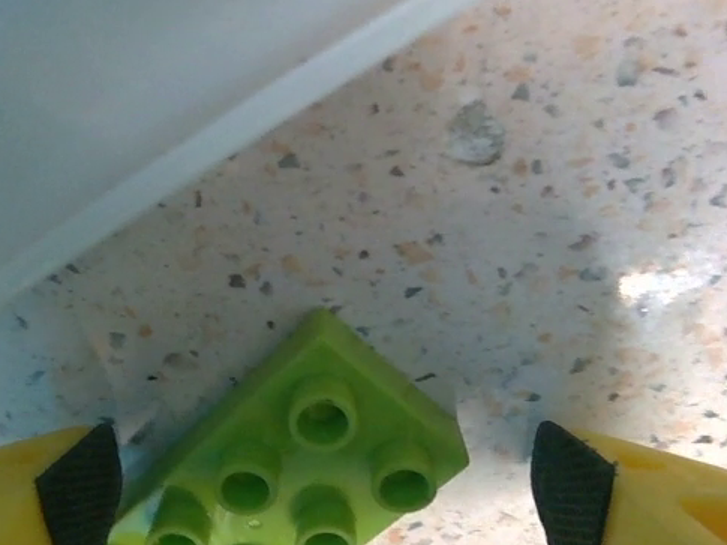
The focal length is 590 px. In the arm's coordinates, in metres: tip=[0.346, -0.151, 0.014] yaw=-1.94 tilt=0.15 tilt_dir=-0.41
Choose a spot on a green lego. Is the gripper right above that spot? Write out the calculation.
Green lego: at (327, 446)
Going straight down, the gripper lands at: (327, 458)
Offset right in the picture ≈ 0.000 m
Offset up in the picture ≈ 0.010 m
Picture right, in the arm's axes = (cos(yaw), sin(yaw)) = (cos(-1.94), sin(-1.94)) = (-0.361, -0.933)
Picture up, in the arm's axes = (-sin(yaw), cos(yaw)) = (0.933, -0.361)
Move = offset right × picture right + offset up × picture up = 0.000 × (-0.361, -0.933) + 0.010 × (0.933, -0.361) = (0.009, -0.004) m
Target = tip + move = (0.346, -0.151) + (0.009, -0.004) = (0.355, -0.155) m
Distance to move = √(0.009² + (-0.004)²) = 0.010 m
Lined up (within 0.02 m)? 0.010 < 0.02, so yes
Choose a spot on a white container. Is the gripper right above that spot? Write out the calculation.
White container: at (74, 47)
Going straight down, the gripper lands at: (327, 458)
Offset right in the picture ≈ -0.031 m
Offset up in the picture ≈ 0.063 m
Picture right, in the arm's axes = (cos(yaw), sin(yaw)) = (cos(-1.94), sin(-1.94)) = (-0.361, -0.933)
Picture up, in the arm's axes = (-sin(yaw), cos(yaw)) = (0.933, -0.361)
Move = offset right × picture right + offset up × picture up = -0.031 × (-0.361, -0.933) + 0.063 × (0.933, -0.361) = (0.070, 0.006) m
Target = tip + move = (0.346, -0.151) + (0.070, 0.006) = (0.416, -0.145) m
Distance to move = √(0.070² + 0.006²) = 0.070 m
Lined up (within 0.02 m)? 0.070 ≥ 0.02, so no
